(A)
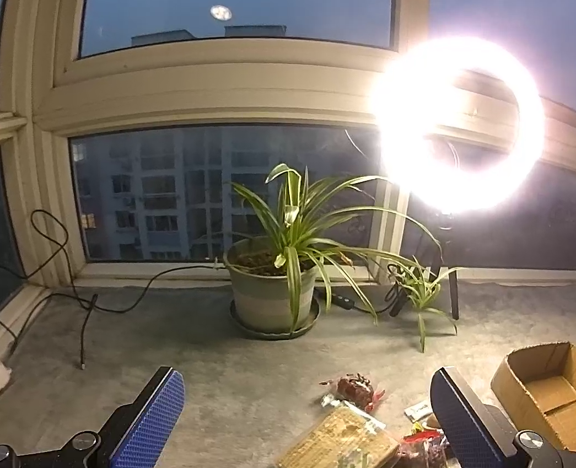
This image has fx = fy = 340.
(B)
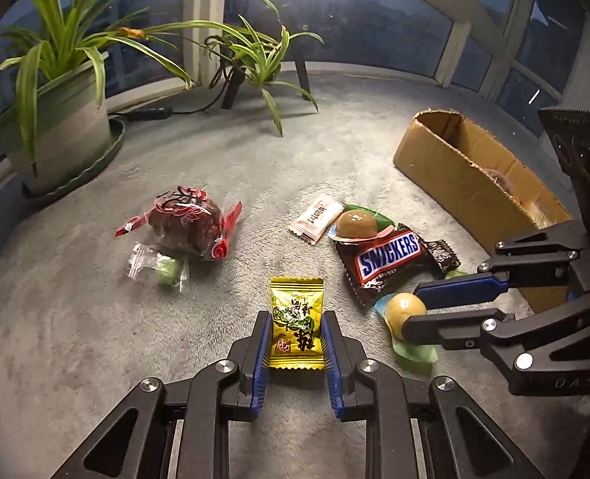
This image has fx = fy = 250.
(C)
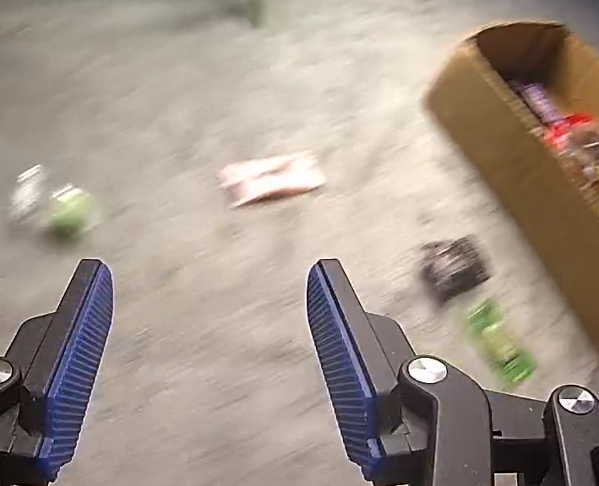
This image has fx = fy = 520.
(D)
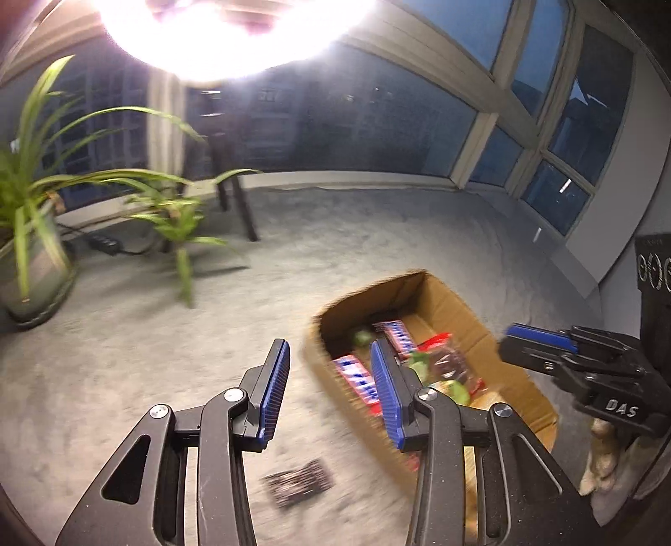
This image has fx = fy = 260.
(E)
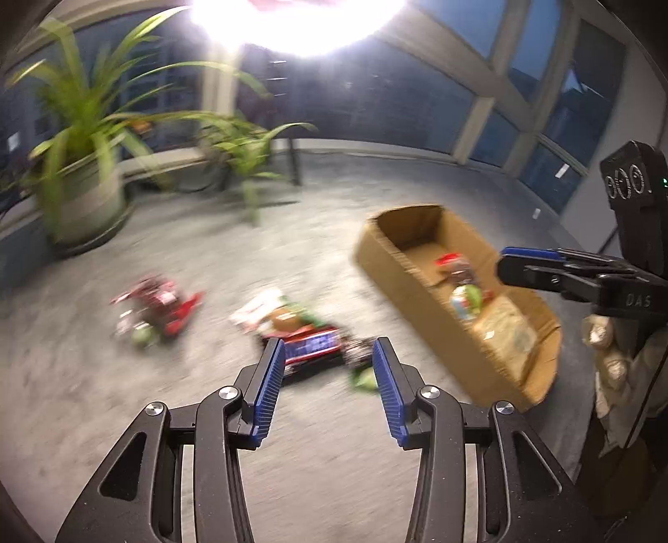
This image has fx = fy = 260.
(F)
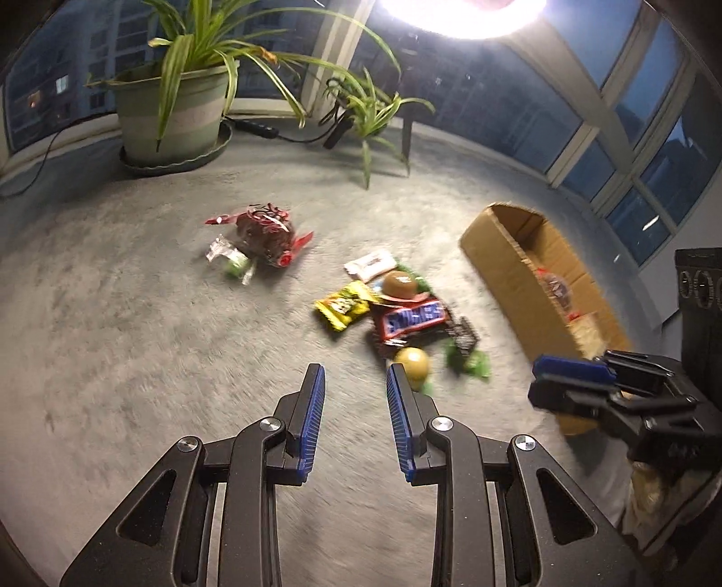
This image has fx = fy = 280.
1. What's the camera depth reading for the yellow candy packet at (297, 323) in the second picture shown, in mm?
approx. 120 millimeters
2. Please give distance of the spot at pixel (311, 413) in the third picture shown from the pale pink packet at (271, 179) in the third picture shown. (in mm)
approx. 121 millimeters
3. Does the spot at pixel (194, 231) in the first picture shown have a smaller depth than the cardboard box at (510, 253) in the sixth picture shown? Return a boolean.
false
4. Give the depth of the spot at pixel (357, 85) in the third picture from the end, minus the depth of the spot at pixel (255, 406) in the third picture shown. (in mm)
205 millimeters
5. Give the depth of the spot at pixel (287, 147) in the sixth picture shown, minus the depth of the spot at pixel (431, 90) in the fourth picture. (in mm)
-172 millimeters
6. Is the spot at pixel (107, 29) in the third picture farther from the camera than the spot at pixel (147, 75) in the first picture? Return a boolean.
false
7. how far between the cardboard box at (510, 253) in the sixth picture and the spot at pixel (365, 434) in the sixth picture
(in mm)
approx. 208 millimeters
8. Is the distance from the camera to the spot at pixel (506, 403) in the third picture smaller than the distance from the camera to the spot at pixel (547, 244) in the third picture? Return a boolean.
true
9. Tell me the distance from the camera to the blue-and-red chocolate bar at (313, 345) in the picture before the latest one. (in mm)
approx. 203 millimeters
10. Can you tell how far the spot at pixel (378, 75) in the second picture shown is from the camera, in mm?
approx. 556 millimeters
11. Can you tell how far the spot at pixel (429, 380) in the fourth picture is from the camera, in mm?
approx. 238 millimeters
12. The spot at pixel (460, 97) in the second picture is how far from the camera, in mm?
approx. 728 millimeters
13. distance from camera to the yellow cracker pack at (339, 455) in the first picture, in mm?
approx. 278 millimeters
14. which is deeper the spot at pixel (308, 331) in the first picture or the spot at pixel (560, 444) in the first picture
the spot at pixel (308, 331) in the first picture
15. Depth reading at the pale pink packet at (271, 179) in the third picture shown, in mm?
approx. 268 millimeters
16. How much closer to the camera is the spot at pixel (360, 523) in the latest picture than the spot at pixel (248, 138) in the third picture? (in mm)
154 millimeters
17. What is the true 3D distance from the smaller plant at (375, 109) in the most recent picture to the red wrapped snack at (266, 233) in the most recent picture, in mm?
approx. 218 millimeters
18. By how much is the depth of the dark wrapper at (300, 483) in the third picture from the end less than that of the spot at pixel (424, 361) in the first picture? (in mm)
317 millimeters
